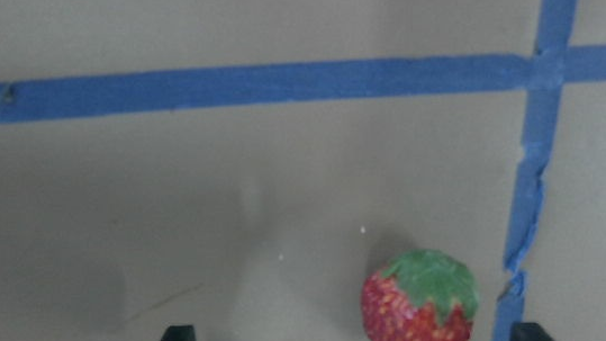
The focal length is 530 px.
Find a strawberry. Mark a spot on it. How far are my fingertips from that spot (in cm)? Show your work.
Where the fingertips would meet: pixel (351, 339), depth: about 15.9 cm
Strawberry: pixel (421, 299), depth: about 15.1 cm
Forward = object depth - fingertip depth = 15.1 - 15.9 = -0.8 cm
Right of the fingertips: about 1.9 cm
Down from the fingertips: about -1.3 cm
Total distance = sqrt(forward^2 + right^2 + down^2) = sqrt((-0.8)^2 + 1.9^2 + (-1.3)^2) = 2.4 cm
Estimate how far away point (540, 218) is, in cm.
16.1
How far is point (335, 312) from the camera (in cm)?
16.5
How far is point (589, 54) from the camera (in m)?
0.142
